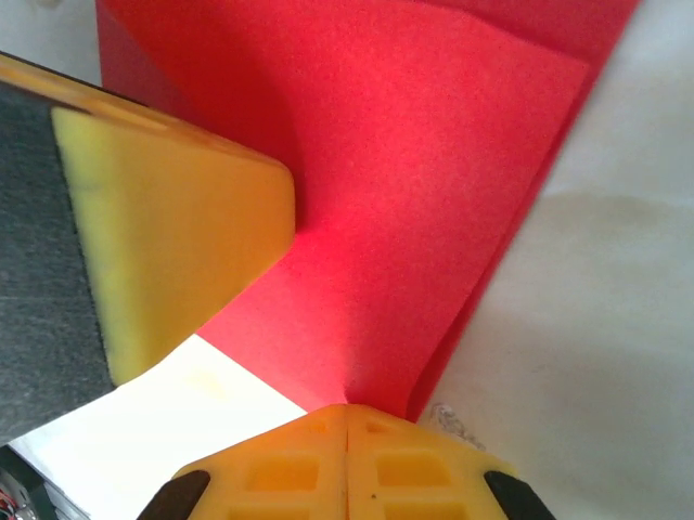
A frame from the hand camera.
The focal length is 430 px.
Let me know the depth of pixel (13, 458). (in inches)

10.9 inches

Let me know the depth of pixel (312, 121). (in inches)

2.9 inches

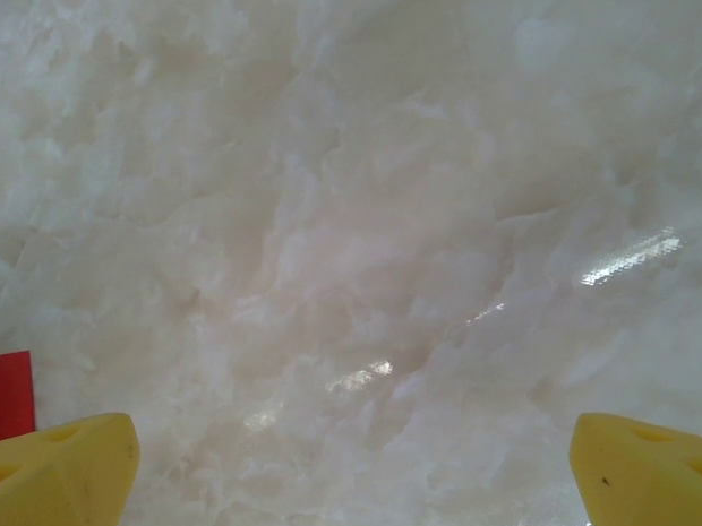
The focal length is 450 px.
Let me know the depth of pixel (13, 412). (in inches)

10.3 inches

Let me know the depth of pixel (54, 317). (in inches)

10.4 inches

